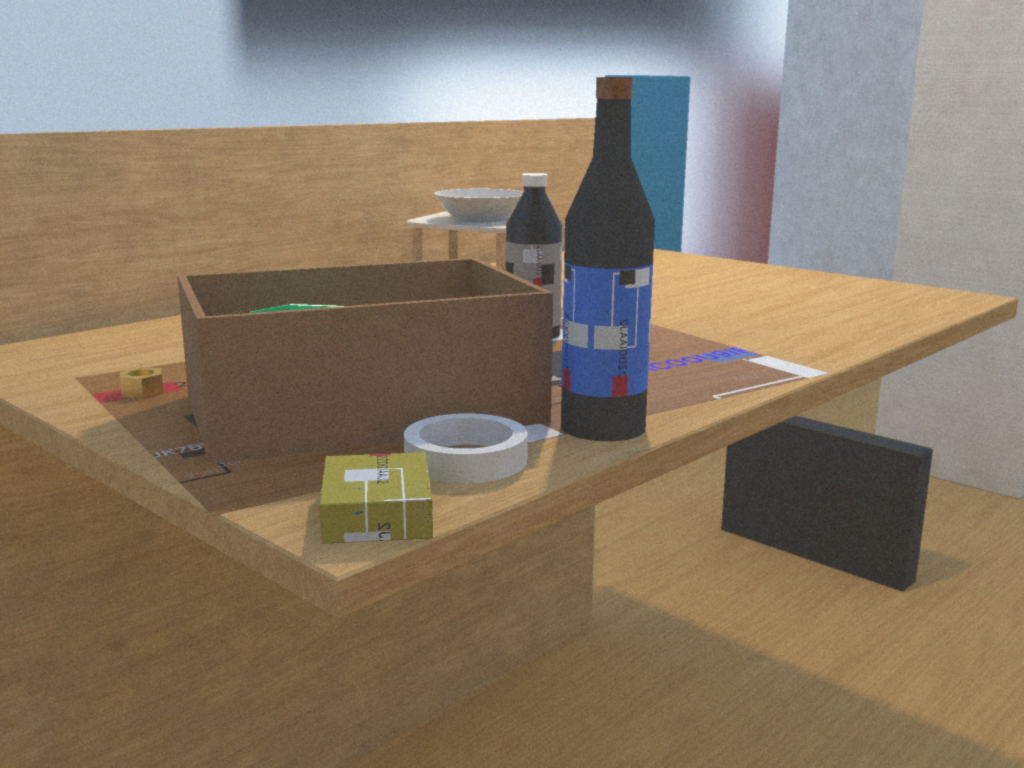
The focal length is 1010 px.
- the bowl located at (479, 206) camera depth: 144 centimetres
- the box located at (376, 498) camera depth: 68 centimetres
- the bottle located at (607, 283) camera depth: 84 centimetres
